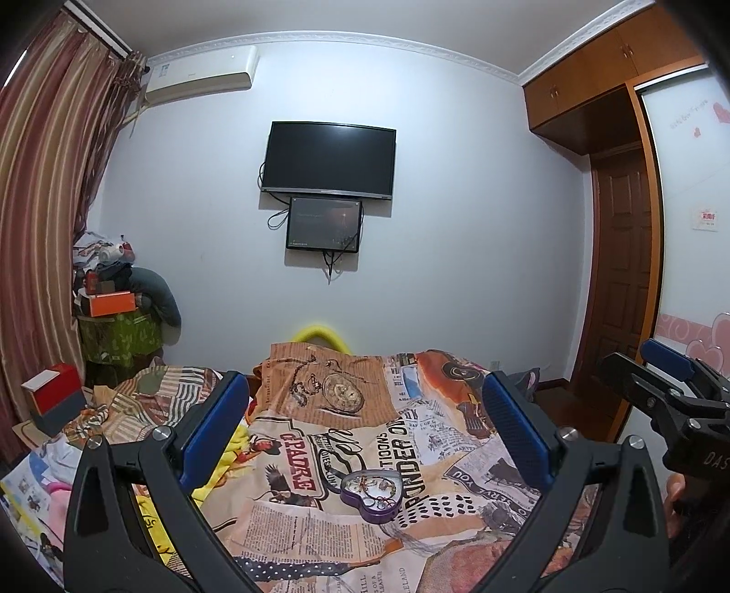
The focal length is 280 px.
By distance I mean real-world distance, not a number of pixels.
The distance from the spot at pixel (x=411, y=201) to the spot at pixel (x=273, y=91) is 3.8 feet.
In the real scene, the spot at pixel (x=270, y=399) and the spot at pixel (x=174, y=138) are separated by 5.9 feet, point to point.
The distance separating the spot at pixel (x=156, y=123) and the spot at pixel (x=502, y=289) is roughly 8.9 feet.
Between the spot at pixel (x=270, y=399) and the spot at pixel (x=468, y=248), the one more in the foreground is the spot at pixel (x=270, y=399).
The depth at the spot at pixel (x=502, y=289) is 5.7 feet.
